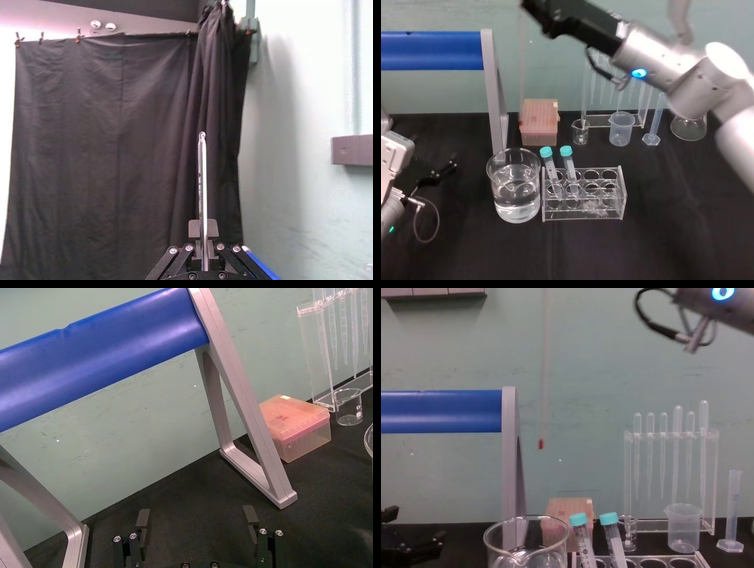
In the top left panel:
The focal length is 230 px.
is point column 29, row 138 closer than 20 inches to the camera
no
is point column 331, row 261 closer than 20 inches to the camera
no
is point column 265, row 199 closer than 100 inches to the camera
yes
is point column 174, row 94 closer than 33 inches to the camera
no
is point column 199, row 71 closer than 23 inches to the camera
no
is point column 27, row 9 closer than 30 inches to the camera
no
